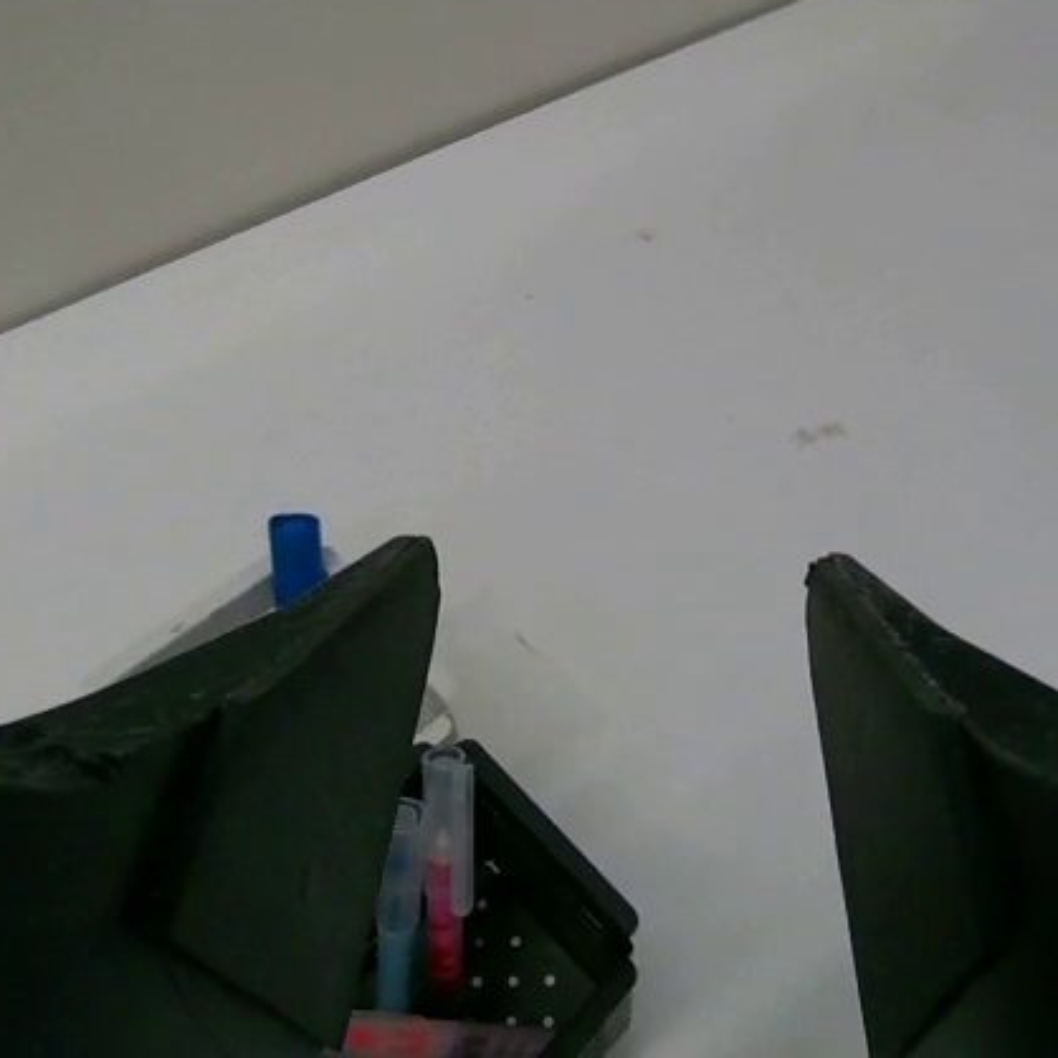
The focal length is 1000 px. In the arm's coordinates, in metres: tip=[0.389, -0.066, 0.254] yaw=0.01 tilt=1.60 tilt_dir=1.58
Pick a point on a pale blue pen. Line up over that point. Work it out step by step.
Pale blue pen: at (406, 899)
Where the gripper would land: (628, 979)
Error right in the picture ≈ -0.060 m
Error up in the picture ≈ 0.000 m
Picture right, in the arm's axes = (cos(yaw), sin(yaw)) = (cos(0.01), sin(0.01)) = (1.000, 0.010)
Picture up, in the arm's axes = (-sin(yaw), cos(yaw)) = (-0.010, 1.000)
Move = error right × picture right + error up × picture up = -0.060 × (1.000, 0.010) + 0.000 × (-0.010, 1.000) = (-0.060, -0.001) m
New position = tip + move = (0.389, -0.066) + (-0.060, -0.001) = (0.329, -0.067) m
Distance to move = √((-0.060)² + (-0.001)²) = 0.060 m
Lined up before the move (within 0.02 m)? 0.060 ≥ 0.02, so no
